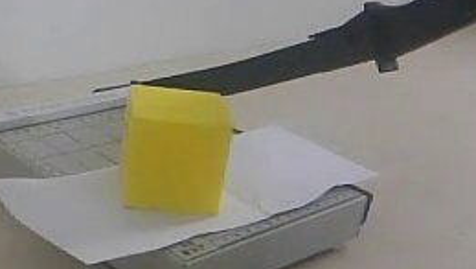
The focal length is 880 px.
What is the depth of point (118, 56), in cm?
89.8
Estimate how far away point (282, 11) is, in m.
1.027
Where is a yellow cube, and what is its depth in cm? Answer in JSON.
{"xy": [177, 140], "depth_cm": 53.4}
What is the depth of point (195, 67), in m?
0.931
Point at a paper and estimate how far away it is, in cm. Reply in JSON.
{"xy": [280, 172], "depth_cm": 62.3}
